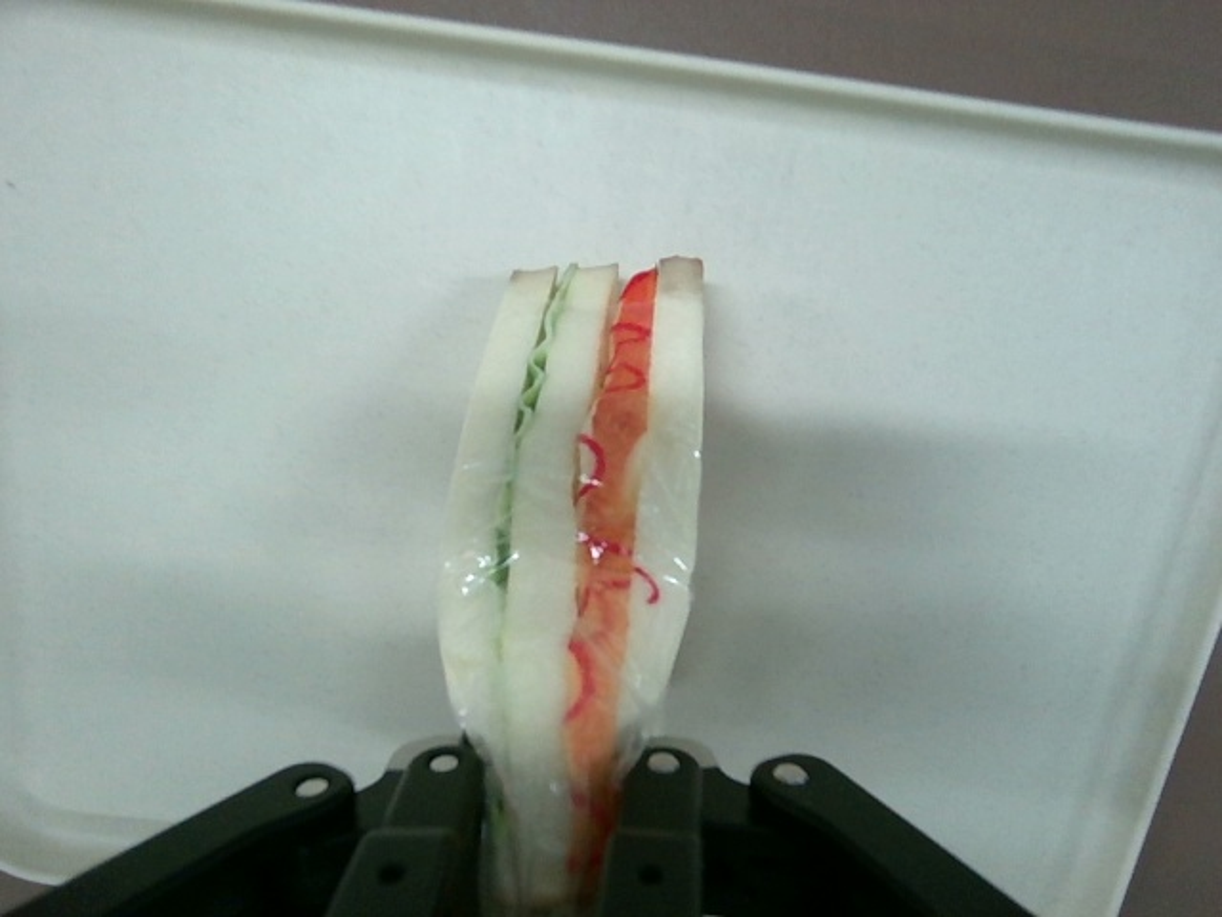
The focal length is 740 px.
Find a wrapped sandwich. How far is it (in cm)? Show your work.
Pixel: (573, 572)
Endpoints: (439, 573), (692, 595)
Span in pixels = √((692 − 439)² + (595 − 573)²) = 254 px
Real span ≈ 4.5 cm
Distance = focal length × real span / span in pixels = 740 × 4.5 / 254 = 13.1 cm
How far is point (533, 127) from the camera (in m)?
0.194
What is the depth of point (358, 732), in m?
0.237
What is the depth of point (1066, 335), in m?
0.206
